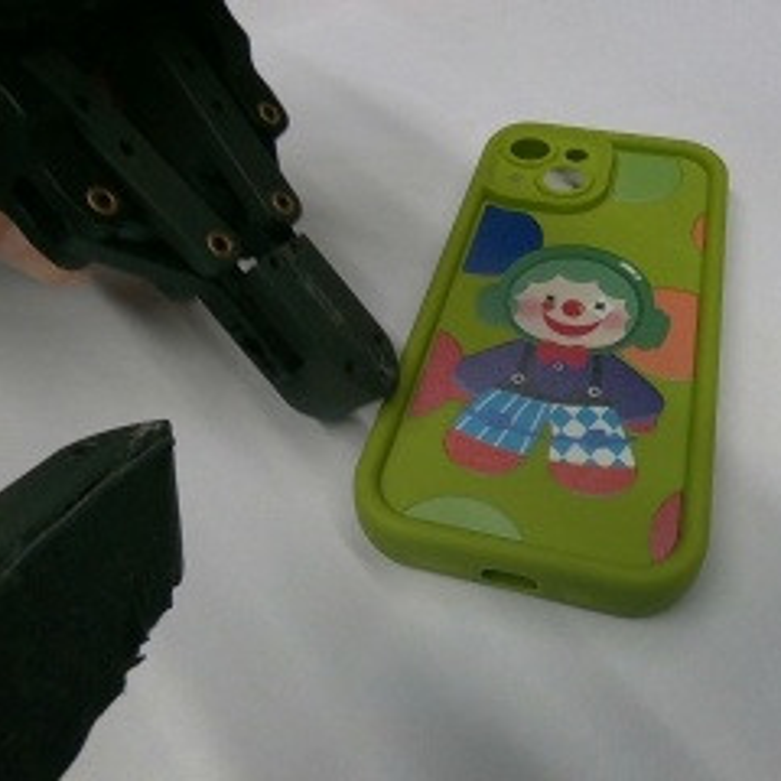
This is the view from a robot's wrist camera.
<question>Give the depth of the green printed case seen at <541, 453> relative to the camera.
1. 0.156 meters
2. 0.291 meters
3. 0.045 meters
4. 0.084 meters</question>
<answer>1</answer>
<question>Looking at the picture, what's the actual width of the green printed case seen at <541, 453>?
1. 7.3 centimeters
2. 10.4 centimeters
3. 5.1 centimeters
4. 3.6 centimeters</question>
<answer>1</answer>
